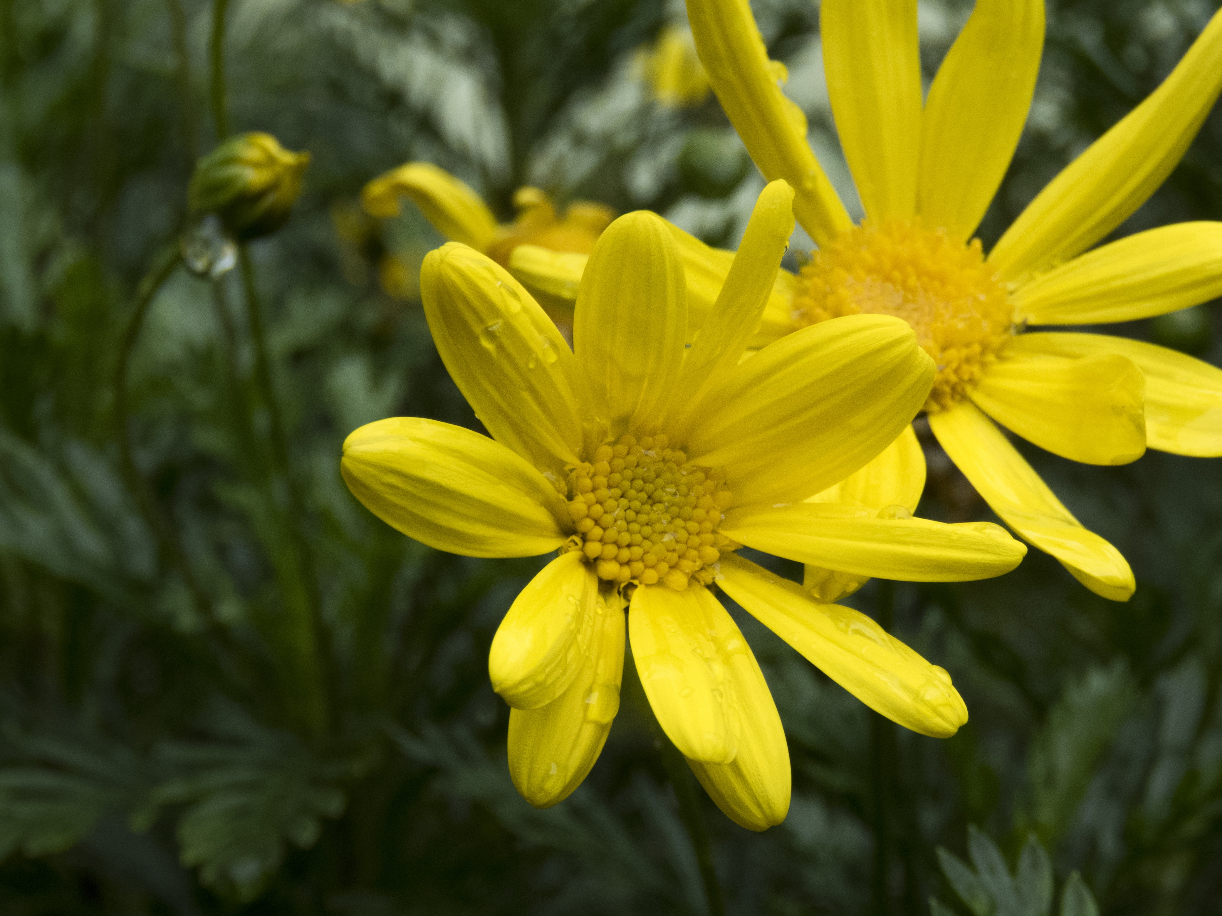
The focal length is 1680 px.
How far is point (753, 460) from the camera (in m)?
0.112
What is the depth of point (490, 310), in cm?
10.1
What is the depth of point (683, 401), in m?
0.112
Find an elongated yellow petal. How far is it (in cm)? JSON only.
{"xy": [754, 86], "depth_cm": 11.8}
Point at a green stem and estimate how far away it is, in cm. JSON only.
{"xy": [223, 17], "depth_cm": 12.7}
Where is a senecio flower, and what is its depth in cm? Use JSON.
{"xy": [667, 500], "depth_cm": 11.1}
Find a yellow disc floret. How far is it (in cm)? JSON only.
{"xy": [915, 296], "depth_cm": 12.5}
